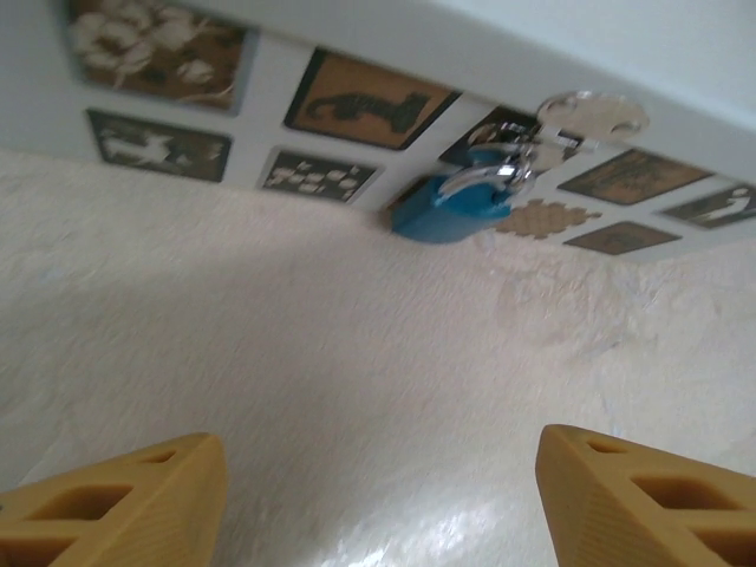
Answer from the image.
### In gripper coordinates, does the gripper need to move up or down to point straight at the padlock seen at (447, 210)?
up

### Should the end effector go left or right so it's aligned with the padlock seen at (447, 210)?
right

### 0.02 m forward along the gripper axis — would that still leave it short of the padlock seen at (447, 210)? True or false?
true

